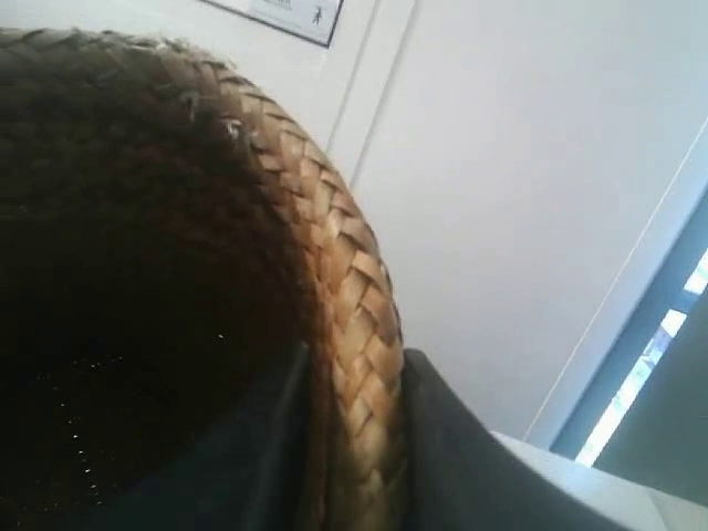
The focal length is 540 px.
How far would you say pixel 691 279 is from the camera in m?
0.979

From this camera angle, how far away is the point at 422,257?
3.494 feet

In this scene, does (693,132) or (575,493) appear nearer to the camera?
(575,493)

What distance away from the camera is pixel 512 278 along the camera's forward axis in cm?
104.8

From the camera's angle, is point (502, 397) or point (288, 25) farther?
point (502, 397)

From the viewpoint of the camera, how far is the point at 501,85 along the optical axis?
0.927 metres

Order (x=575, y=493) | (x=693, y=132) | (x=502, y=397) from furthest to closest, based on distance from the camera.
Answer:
(x=502, y=397) → (x=693, y=132) → (x=575, y=493)

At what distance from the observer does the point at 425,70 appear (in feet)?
3.081

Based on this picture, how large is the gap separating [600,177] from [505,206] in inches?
6.48

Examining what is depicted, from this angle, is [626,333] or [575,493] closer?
[575,493]

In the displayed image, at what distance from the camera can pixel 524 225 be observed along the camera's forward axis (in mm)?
1008

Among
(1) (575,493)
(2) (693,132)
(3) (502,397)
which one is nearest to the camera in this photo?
(1) (575,493)

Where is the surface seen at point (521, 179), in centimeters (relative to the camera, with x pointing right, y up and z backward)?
(30.2, 11.4, -97.8)

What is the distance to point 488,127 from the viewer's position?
956 millimetres

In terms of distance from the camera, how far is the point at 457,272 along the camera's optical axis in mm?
1064

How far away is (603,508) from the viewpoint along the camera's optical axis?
59.7 cm

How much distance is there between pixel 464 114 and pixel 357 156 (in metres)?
0.204

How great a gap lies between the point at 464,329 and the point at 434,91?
1.549 feet

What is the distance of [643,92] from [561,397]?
0.606m

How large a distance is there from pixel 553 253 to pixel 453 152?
0.884 feet

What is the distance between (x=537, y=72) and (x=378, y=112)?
27.2 cm

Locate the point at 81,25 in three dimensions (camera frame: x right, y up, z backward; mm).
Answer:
(-508, 407, -1030)

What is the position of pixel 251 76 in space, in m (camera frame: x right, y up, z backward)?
(-0.185, 0.304, -1.001)
